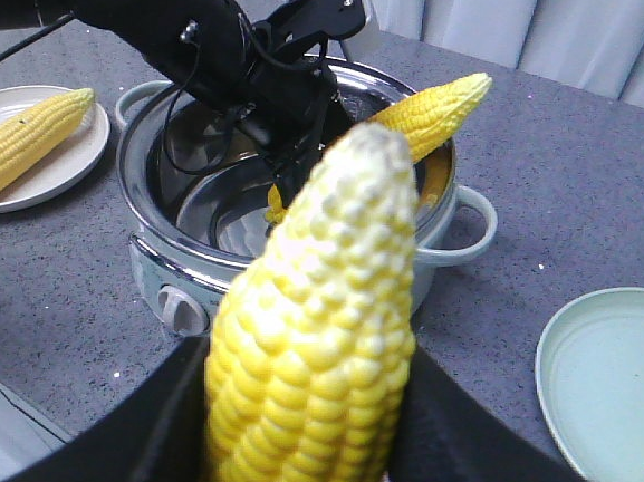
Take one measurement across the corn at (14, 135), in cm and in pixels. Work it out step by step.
Actual span ≈ 4.7 cm
Opposite edges: (5, 121), (33, 163)
Apparent span = sqrt((33 - 5)^2 + (163 - 121)^2) = 50 px
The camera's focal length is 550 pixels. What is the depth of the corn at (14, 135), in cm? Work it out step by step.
Distance = focal length * actual span / apparent span = 550 * 4.7 / 50 = 51.7 cm
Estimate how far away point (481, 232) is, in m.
0.520
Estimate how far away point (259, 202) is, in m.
0.505
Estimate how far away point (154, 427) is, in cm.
8.0
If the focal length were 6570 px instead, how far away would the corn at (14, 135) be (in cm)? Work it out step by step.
Distance = focal length * actual span / apparent span = 6570 * 4.7 / 50 = 617.6 cm
